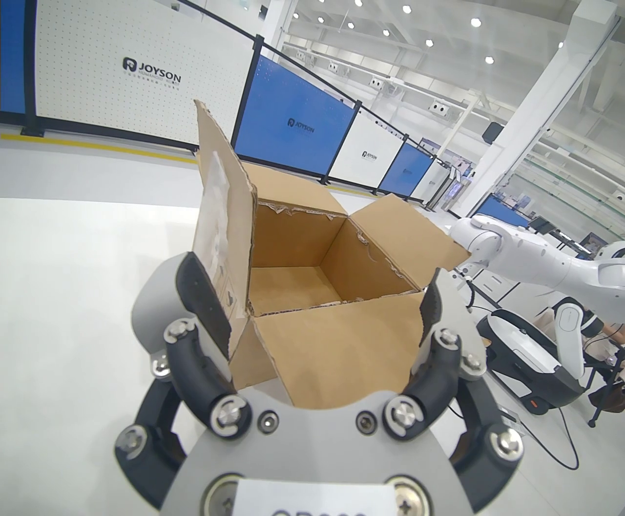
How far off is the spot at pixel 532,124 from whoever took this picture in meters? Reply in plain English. Looking through the camera, the spot at pixel 532,124 is about 3.92 m away.
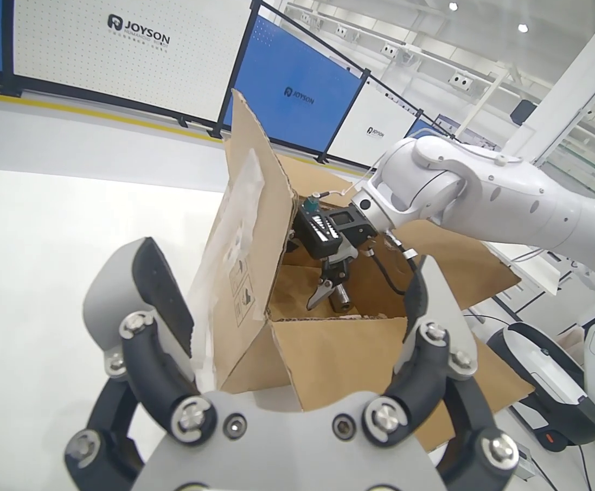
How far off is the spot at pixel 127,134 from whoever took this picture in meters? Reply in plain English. Looking through the camera, the spot at pixel 127,134 is about 1.81 m away.
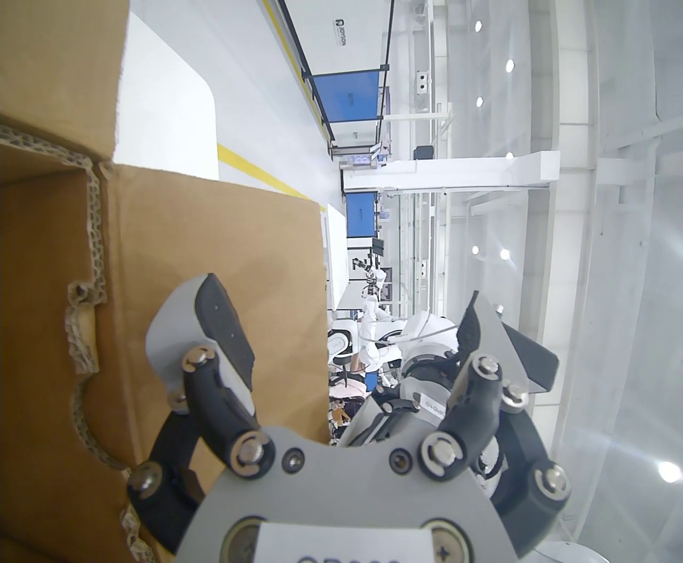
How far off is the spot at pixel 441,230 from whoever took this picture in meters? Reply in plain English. Looking through the camera, the spot at pixel 441,230 is about 6.09 m away.
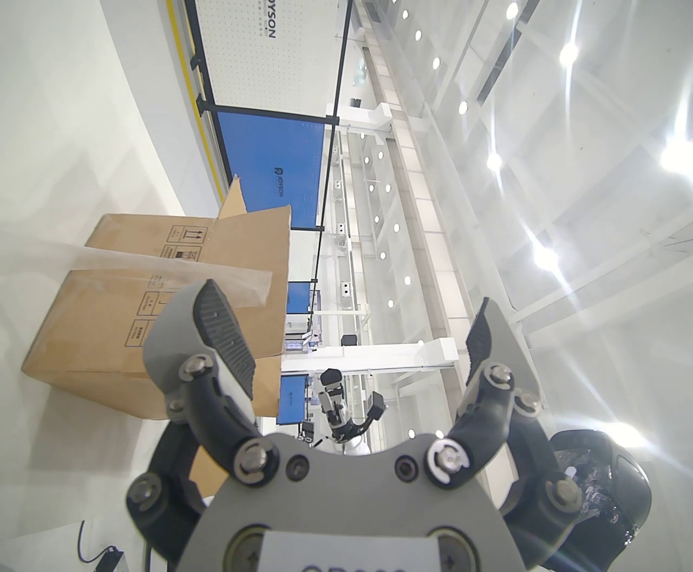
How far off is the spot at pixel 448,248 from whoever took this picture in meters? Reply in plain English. Looking through the camera, the spot at pixel 448,248 is about 5.14 m away.
